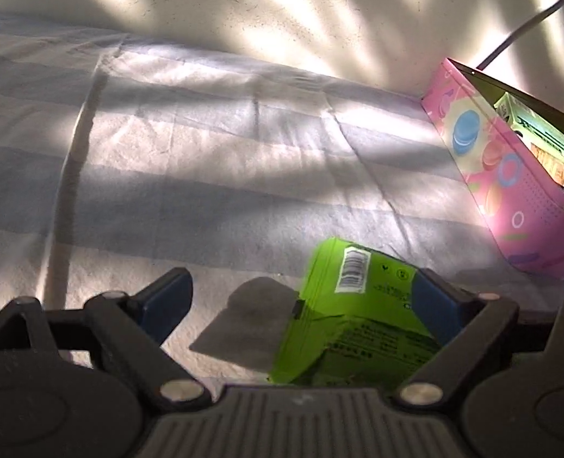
1. From the camera, how far is point (468, 247)?
(a) 27.4 cm
(b) 41.7 cm
(a) 27.4 cm
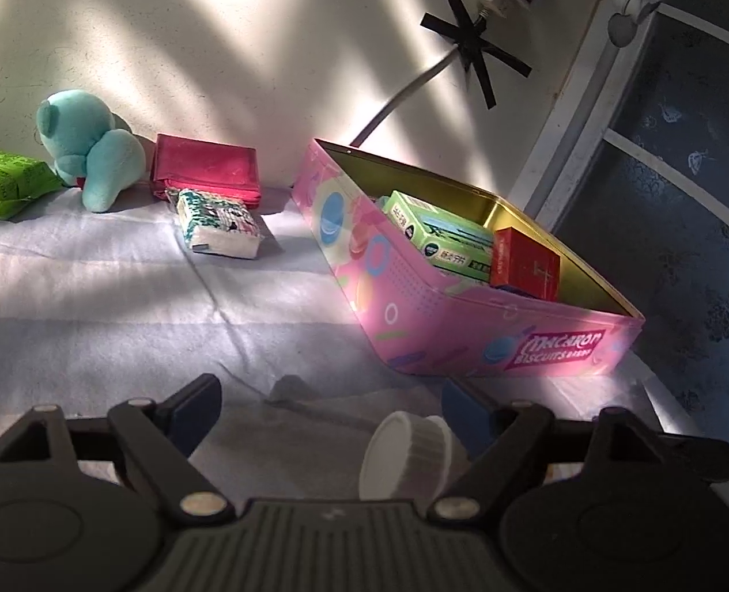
2. From the camera, how far is point (67, 300)?
(a) 19.7 cm
(b) 34.5 cm
(a) 19.7 cm
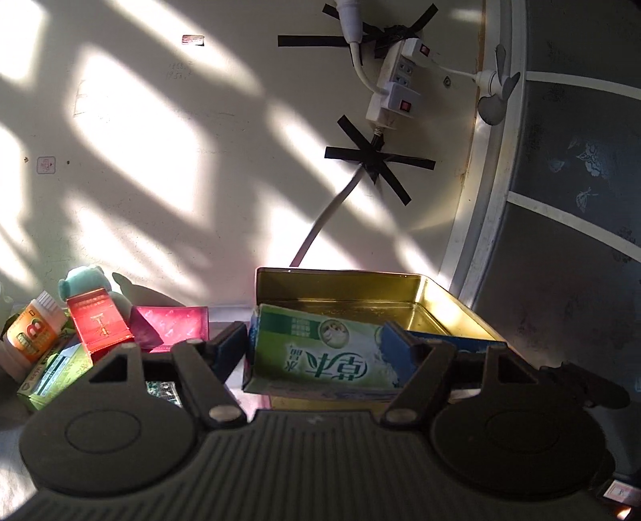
3. From the camera, how far is point (399, 348)?
(a) 27.3 cm
(b) 58.7 cm
(c) 12.7 cm
(d) 126.4 cm
(c) 12.7 cm
